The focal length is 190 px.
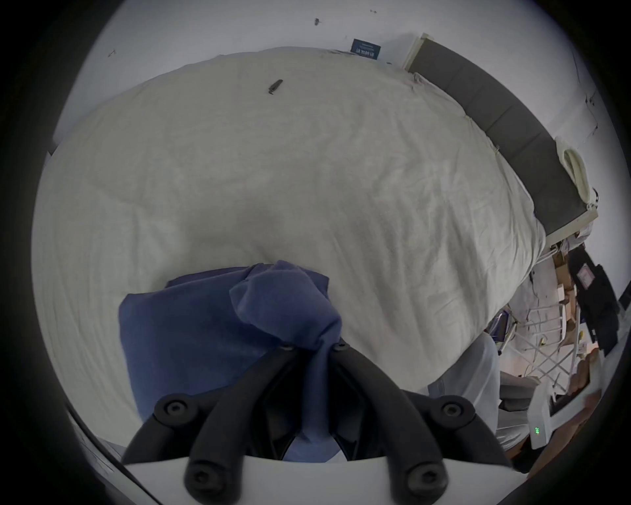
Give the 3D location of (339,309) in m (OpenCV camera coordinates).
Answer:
(0.022, 0.055, 0.173)

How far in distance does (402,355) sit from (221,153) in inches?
13.18

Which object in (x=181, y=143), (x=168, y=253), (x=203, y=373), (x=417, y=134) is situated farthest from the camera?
(x=417, y=134)

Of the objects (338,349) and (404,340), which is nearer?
(338,349)

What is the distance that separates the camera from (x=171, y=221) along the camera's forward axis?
0.536ft

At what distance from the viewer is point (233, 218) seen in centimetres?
18.0

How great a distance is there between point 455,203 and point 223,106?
18.05 inches

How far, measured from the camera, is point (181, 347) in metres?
0.12

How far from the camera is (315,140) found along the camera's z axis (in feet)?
0.79

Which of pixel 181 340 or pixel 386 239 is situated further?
pixel 386 239

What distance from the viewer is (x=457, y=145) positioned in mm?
360

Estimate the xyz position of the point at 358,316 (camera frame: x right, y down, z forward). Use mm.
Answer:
(42, 63, 176)

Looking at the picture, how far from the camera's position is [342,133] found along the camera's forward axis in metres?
0.26

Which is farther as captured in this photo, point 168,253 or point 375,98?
point 375,98

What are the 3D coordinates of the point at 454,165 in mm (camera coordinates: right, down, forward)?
(313, -200, 316)

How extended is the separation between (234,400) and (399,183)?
0.30 meters

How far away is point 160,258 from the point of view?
14.9cm

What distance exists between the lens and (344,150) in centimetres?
24.6

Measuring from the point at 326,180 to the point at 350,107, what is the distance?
0.23 metres

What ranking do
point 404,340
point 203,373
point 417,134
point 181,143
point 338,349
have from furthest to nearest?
point 417,134, point 181,143, point 404,340, point 203,373, point 338,349

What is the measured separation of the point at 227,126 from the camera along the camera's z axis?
224 mm

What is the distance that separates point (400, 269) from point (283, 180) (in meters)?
0.17

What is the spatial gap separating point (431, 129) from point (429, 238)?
0.35 meters
